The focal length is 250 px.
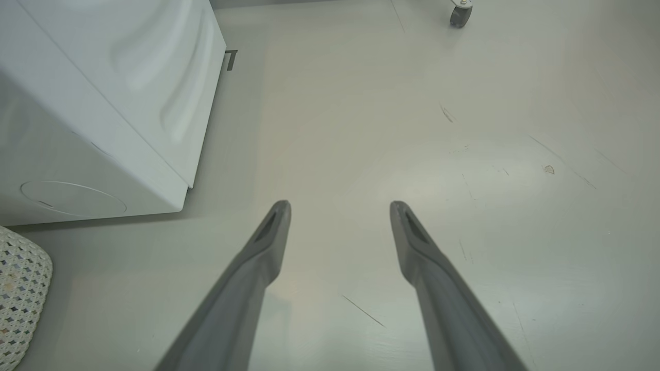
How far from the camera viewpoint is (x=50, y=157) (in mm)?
254

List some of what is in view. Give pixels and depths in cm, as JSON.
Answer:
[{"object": "washing machine", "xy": [103, 102], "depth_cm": 25.5}]

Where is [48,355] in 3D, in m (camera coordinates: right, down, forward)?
(-0.384, 0.207, 0.326)

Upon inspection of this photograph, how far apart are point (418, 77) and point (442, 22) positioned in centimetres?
26.9

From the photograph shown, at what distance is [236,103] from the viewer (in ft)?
1.848

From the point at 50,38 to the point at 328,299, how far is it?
0.388 metres

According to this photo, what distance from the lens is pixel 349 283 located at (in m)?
0.358

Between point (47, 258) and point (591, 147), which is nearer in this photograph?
point (47, 258)

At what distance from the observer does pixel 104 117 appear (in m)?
0.256

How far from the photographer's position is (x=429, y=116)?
0.510 metres

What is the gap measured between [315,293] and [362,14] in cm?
79.1

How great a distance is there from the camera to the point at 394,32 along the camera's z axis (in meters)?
0.676

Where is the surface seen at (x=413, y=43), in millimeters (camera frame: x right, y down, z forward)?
(224, -422, 646)

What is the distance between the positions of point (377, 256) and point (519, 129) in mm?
388

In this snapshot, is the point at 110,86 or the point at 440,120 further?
the point at 440,120

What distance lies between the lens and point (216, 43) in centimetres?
57.4

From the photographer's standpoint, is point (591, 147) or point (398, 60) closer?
point (591, 147)

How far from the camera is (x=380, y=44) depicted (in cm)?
64.9
